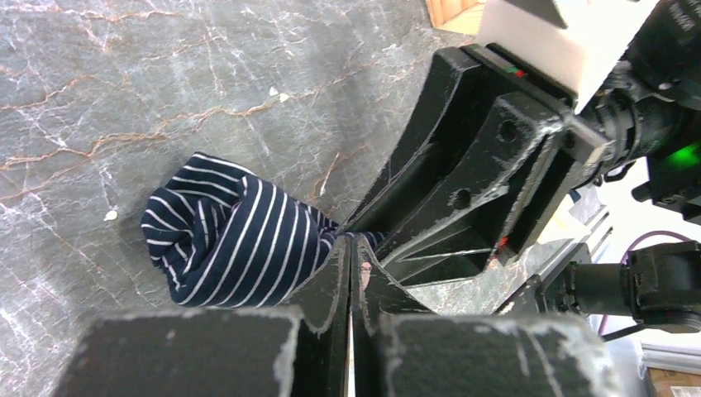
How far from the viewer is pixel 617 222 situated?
0.679 metres

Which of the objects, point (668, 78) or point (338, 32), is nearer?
point (668, 78)

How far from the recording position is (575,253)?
1.597 ft

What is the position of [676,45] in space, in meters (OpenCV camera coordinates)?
(0.135, -0.065, 0.149)

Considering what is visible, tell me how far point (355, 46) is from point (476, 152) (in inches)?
6.31

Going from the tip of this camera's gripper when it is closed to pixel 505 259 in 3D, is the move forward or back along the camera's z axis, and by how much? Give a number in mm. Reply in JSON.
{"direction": "forward", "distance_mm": 32}

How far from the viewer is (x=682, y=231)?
612mm

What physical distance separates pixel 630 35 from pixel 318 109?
0.525ft

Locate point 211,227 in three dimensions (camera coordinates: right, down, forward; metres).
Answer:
(-0.061, 0.012, 0.151)

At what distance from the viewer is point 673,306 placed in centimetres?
35.3

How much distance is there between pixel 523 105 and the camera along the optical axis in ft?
0.414

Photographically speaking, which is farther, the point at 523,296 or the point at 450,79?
the point at 523,296

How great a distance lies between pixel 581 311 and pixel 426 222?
39.8 cm

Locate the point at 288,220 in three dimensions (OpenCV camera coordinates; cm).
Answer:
(-3.0, 0.9, 15.9)

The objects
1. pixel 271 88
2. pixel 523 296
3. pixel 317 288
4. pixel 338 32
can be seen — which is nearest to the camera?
pixel 317 288

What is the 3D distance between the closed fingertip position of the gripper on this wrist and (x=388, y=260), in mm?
23

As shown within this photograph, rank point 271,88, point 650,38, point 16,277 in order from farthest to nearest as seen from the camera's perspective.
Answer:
point 271,88, point 650,38, point 16,277

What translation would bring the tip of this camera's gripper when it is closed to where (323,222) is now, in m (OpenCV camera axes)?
(-0.016, -0.006, 0.050)

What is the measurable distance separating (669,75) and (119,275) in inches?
9.86

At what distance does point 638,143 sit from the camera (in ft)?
0.584

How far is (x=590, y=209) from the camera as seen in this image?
604 mm

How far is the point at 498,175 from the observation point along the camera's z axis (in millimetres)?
135

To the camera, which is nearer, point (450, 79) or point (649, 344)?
point (450, 79)

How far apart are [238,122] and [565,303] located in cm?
41.8

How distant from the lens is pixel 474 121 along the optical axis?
0.159 meters

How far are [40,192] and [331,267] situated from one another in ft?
0.377

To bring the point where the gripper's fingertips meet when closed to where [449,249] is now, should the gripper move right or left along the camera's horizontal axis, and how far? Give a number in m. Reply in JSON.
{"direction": "right", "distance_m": 0.047}
